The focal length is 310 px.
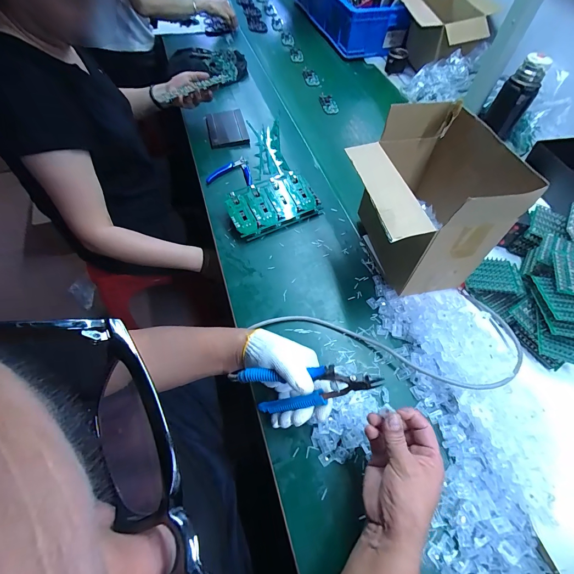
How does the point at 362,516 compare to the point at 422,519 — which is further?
the point at 362,516

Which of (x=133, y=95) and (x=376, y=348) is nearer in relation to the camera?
(x=376, y=348)

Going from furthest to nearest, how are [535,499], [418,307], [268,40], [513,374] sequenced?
[268,40] > [418,307] > [513,374] > [535,499]

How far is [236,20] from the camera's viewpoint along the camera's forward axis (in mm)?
1121

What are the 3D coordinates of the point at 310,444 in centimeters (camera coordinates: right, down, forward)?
(3.4, 22.8, 44.9)

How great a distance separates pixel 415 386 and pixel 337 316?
0.549 feet

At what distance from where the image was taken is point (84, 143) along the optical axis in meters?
0.622

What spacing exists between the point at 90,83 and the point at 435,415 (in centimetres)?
83.6

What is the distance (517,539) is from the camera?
37.7 centimetres

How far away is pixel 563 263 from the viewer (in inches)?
20.44

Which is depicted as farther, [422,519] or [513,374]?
[513,374]

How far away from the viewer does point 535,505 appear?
396mm

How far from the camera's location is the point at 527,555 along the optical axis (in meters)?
0.372

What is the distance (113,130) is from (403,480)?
0.765 metres

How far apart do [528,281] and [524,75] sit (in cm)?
49.2

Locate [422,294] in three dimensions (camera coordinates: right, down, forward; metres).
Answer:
(0.249, 0.014, 0.572)

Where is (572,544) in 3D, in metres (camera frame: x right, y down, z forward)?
(0.354, 0.319, 0.385)

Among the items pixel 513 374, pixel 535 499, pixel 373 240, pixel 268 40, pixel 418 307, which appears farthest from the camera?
pixel 268 40

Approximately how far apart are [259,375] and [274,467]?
5.33 inches

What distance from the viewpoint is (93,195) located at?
58.4 centimetres

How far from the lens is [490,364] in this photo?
0.473 m

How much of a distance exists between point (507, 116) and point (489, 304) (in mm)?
490

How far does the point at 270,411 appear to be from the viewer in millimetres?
452
